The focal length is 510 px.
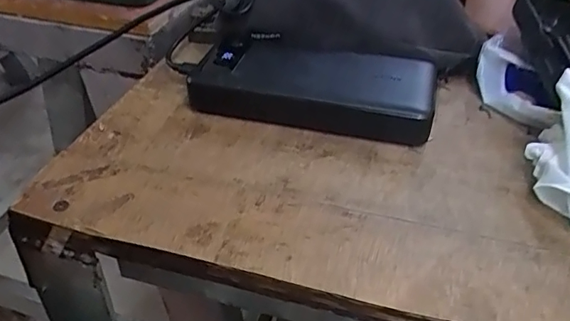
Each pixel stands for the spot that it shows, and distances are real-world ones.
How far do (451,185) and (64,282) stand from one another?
22.4 cm

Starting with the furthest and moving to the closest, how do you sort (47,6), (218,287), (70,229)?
1. (47,6)
2. (218,287)
3. (70,229)

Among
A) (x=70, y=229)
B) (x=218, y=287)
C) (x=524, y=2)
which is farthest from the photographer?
(x=524, y=2)

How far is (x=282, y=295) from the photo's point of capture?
0.235 metres

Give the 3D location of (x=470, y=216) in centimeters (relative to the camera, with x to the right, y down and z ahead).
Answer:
(9.5, 2.9, 26.1)

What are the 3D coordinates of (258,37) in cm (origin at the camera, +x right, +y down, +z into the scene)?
(-1.9, -9.0, 37.1)

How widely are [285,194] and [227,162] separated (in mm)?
44

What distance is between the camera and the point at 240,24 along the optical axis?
0.377 meters

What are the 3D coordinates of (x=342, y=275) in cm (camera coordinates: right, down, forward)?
(2.6, 5.2, 23.0)

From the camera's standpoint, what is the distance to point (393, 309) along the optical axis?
8.59 inches

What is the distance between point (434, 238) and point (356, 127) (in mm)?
90

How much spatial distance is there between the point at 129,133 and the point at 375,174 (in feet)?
0.507

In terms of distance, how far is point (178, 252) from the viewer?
0.243m

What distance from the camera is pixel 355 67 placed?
13.36 inches

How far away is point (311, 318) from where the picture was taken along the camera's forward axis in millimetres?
278

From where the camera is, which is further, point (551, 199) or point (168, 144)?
point (168, 144)

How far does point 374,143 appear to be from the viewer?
0.308 meters

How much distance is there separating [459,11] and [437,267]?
0.837 ft

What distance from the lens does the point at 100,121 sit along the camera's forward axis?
328mm

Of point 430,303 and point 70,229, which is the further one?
point 70,229

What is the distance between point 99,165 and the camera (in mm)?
294

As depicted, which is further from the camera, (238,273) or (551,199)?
(551,199)
